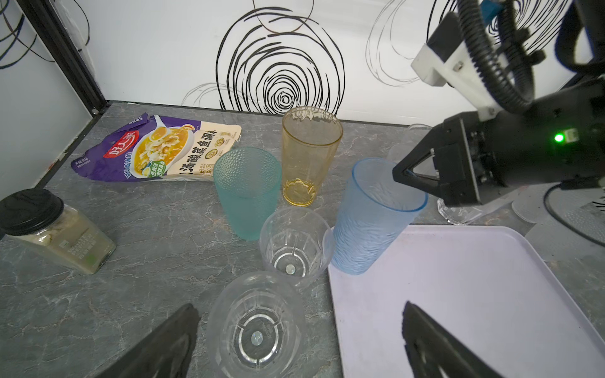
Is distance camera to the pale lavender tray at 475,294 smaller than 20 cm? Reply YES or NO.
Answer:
NO
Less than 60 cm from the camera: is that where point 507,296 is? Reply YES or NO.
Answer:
YES
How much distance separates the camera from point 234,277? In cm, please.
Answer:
28.7
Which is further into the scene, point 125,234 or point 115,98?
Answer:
point 115,98
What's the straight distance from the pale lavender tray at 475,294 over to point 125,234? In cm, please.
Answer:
52.0
